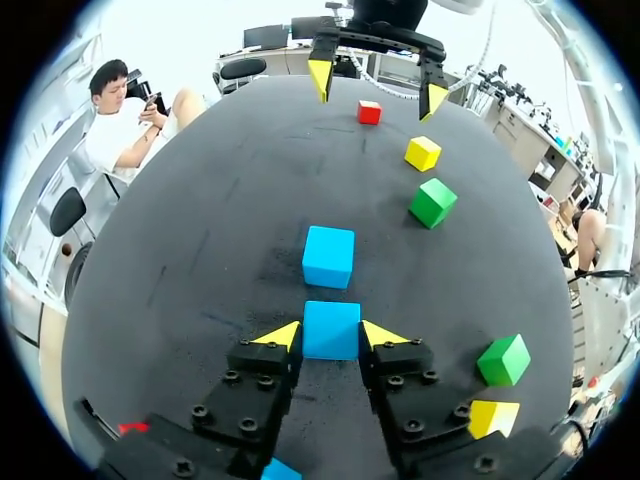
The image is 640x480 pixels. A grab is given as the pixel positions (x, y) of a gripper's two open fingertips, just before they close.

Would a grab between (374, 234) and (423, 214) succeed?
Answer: No

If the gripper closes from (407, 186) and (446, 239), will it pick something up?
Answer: Yes

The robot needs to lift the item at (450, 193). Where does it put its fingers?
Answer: [[402, 185], [459, 233]]

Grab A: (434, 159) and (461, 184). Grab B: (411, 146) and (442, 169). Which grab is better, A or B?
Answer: B

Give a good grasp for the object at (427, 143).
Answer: [[394, 145], [440, 178]]

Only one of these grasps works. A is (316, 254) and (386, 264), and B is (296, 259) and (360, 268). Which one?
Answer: B

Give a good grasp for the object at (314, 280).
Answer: [[291, 261], [364, 267]]

